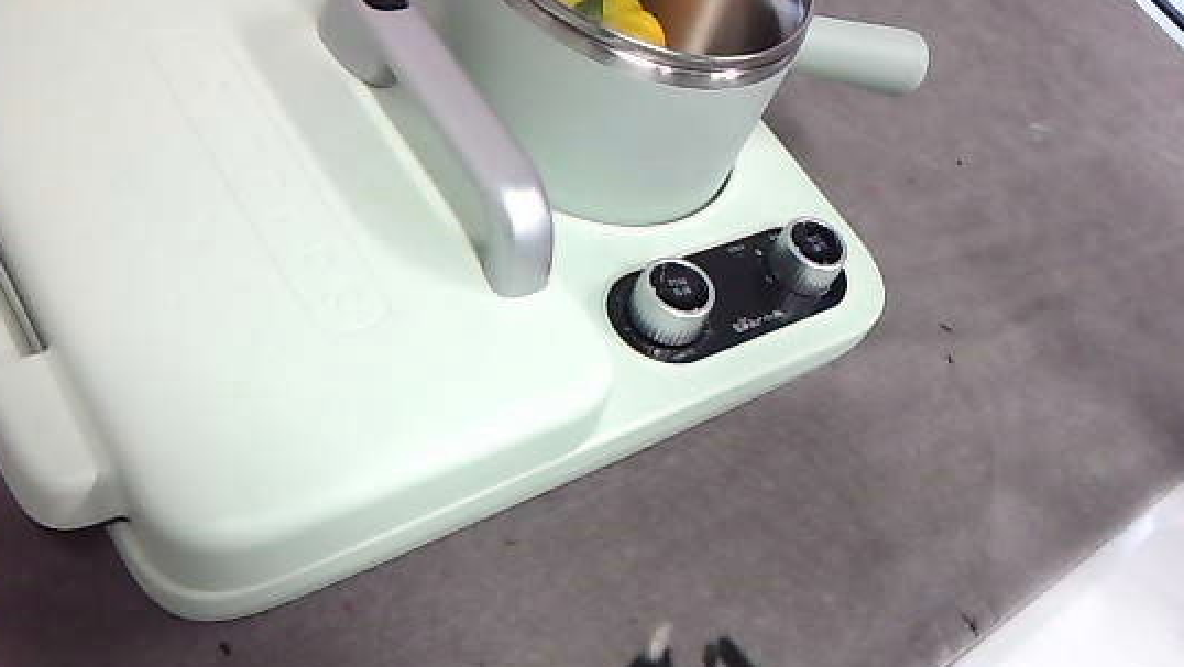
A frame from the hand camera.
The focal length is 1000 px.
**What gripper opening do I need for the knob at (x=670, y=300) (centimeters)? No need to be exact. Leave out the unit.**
3

